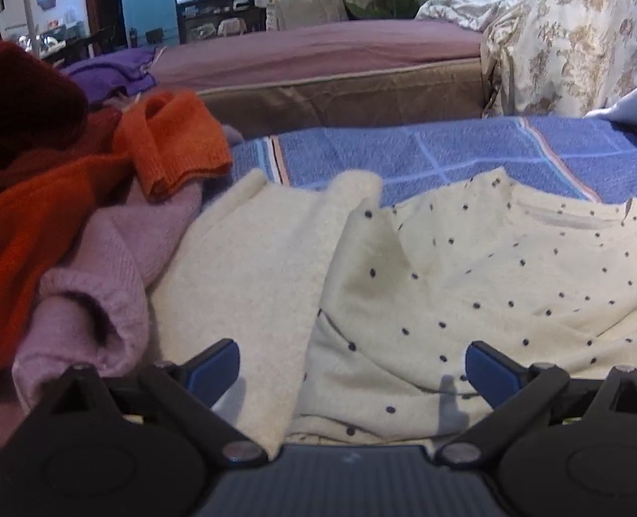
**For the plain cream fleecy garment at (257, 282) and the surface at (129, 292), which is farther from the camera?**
The plain cream fleecy garment at (257, 282)

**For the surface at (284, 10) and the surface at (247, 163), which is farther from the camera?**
The surface at (284, 10)

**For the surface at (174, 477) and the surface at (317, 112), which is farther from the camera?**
The surface at (317, 112)

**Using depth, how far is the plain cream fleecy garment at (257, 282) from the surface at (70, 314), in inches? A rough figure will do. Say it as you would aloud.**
Four inches

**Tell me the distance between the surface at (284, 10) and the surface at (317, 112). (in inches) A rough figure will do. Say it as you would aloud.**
Seventy-eight inches

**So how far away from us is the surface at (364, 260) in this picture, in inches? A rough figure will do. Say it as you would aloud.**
Eight inches

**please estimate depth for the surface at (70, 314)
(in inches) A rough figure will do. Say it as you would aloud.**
Six inches

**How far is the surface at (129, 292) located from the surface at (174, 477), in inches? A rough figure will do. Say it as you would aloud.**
Six inches

